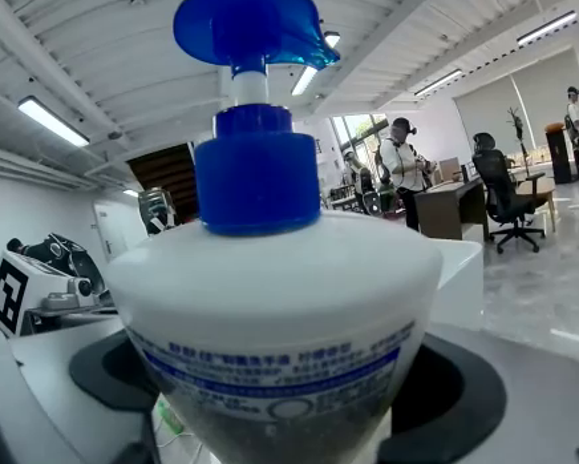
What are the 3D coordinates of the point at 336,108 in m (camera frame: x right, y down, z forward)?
(1.083, -2.751, 3.999)

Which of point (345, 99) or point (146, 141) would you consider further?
point (345, 99)

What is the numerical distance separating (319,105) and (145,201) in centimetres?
378.2

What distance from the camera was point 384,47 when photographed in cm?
220.6

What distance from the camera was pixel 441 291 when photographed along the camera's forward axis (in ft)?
2.279

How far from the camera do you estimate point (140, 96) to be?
187.5 cm

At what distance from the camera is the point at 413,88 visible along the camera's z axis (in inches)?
140.60

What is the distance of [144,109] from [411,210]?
12.554ft

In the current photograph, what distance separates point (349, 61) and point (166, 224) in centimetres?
346.8

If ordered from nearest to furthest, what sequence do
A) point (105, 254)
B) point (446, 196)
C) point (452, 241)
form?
point (452, 241)
point (446, 196)
point (105, 254)

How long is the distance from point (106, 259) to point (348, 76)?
6046mm

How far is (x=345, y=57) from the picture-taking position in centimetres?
236.2

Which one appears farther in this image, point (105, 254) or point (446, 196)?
point (105, 254)

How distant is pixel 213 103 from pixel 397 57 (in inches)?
126.86

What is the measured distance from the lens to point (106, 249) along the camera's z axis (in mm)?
3633

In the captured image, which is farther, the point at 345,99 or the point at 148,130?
the point at 345,99

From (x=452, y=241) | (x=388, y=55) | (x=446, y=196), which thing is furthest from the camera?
(x=388, y=55)

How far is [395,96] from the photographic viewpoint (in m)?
3.720

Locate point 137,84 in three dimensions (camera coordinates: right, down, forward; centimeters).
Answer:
(-178.8, -173.6, 165.6)

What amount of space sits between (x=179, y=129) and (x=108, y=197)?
2995mm

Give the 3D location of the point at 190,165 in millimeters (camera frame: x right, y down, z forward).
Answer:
(-2154, -1442, 3950)

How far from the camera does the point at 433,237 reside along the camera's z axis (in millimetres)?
1884

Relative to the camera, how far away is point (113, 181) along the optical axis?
3327mm
